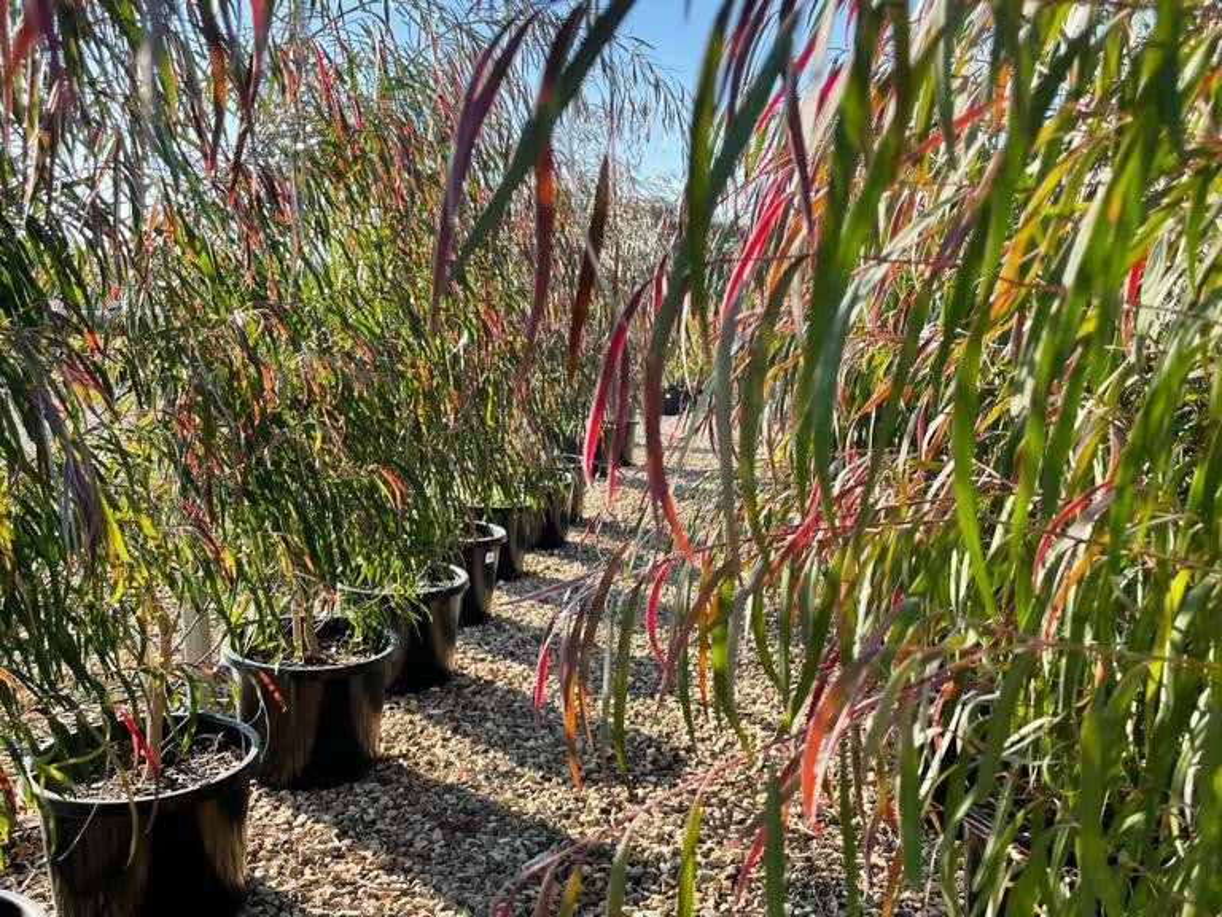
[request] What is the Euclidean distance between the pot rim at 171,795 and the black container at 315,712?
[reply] 0.67 meters.
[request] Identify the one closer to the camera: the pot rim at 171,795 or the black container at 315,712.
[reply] The pot rim.
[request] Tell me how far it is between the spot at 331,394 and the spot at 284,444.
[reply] 0.21 meters.
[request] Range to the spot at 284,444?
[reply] 3.20 meters.
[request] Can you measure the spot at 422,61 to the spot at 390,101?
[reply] 0.18 meters.
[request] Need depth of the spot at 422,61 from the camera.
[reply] 3.61 meters.
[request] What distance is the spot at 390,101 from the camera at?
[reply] 3.49 meters.
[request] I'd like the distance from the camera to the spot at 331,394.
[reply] 3.36 meters.
